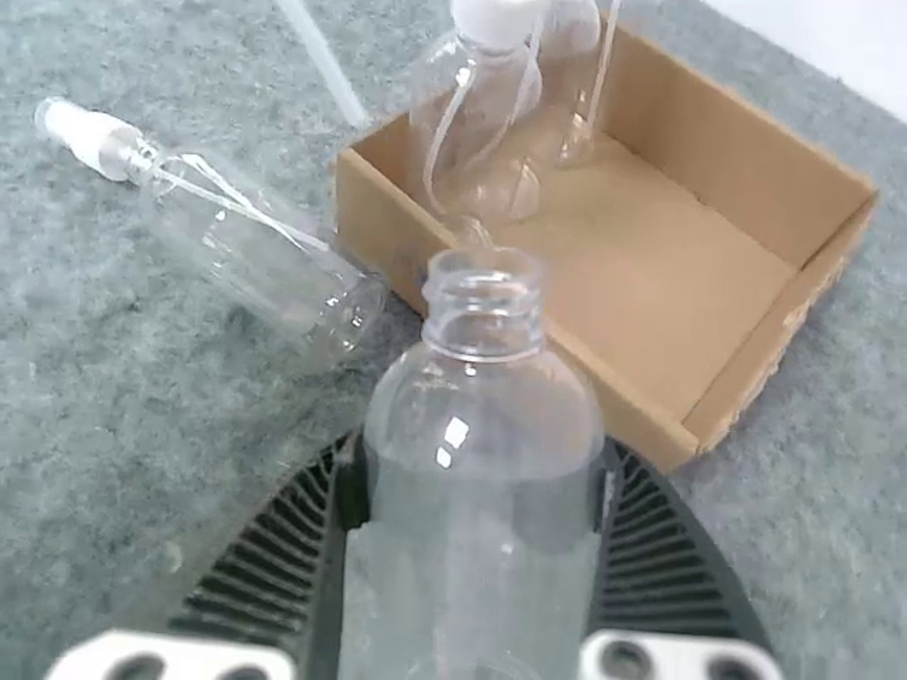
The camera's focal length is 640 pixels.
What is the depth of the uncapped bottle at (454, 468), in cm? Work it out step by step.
Physical size ≈ 4.4 cm
Edges: (366, 460), (599, 482)
Size in pixels = √((599 − 366)² + (482 − 460)²) = 234 px
Depth = focal length × physical size / size in pixels = 640 × 4.4 / 234 = 12.0 cm
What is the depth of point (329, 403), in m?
0.237
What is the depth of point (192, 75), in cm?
31.1
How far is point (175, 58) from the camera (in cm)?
31.5
